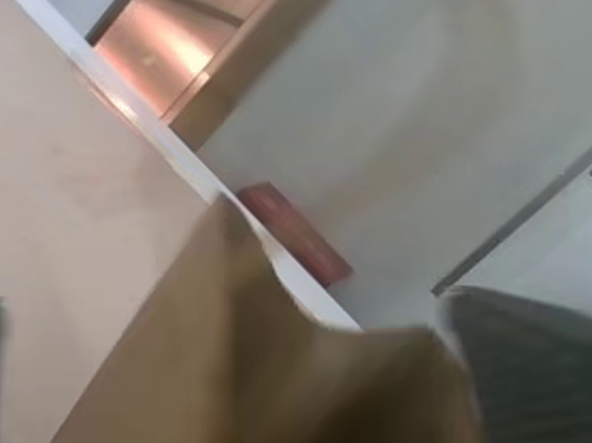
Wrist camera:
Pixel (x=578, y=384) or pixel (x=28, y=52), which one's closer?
Pixel (x=578, y=384)
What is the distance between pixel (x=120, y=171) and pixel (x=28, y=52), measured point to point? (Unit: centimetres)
14.9 cm
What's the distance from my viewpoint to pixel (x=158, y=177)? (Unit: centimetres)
70.9 cm
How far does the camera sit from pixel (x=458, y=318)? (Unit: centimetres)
10.6 cm
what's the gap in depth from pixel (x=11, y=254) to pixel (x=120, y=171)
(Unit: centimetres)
22.1 cm
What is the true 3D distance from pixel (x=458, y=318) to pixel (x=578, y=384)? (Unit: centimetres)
2.6 cm
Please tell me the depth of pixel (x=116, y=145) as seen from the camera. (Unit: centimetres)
68.6 cm
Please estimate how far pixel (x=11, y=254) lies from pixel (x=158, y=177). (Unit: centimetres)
28.6 cm
